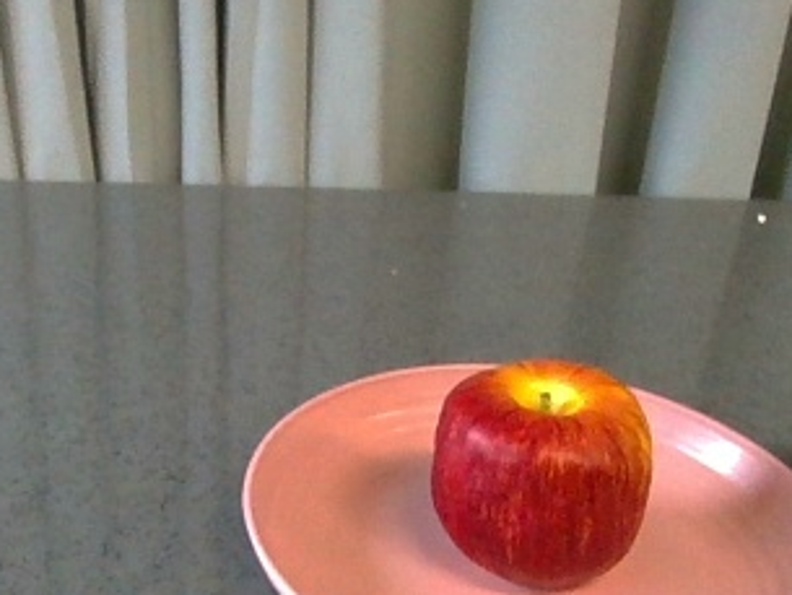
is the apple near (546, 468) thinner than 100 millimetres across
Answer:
Yes
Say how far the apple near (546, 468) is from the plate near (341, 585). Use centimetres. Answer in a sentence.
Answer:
The actual distance between the apple near (546, 468) and the plate near (341, 585) is close to 7.8 centimetres.
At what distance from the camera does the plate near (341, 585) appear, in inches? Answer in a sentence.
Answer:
From the lens, the plate near (341, 585) is about 13.3 inches away.
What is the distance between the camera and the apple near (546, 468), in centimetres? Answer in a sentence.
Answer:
The camera sees the apple near (546, 468) at a depth of 30.1 centimetres.
